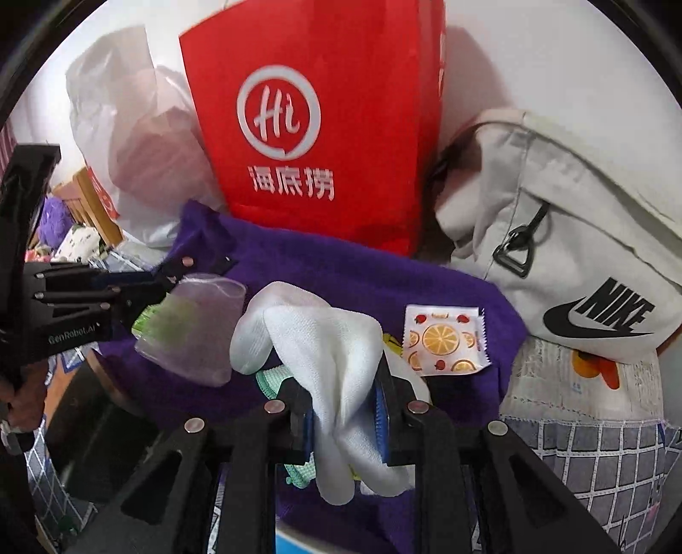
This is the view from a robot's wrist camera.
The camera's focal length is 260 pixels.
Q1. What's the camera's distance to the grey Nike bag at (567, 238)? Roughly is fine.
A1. 0.14 metres

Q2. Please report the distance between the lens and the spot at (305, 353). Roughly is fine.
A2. 0.09 metres

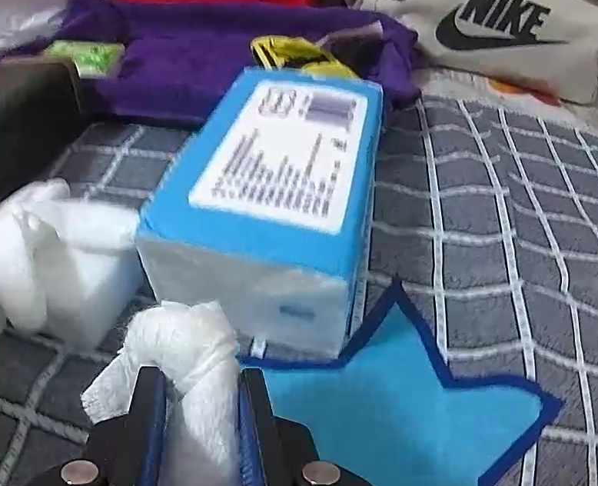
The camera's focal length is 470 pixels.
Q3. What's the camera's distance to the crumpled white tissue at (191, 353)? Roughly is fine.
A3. 0.11 metres

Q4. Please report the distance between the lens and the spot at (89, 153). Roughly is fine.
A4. 0.31 metres

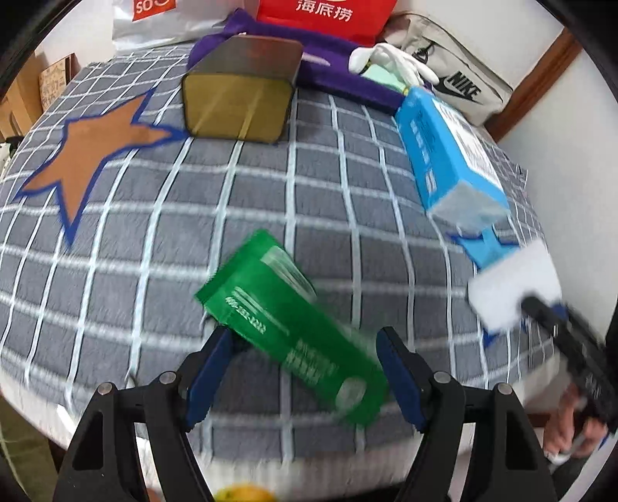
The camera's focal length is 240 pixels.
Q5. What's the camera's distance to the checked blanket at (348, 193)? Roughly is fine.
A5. 0.17 metres

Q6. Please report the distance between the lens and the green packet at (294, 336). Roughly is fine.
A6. 0.12 metres

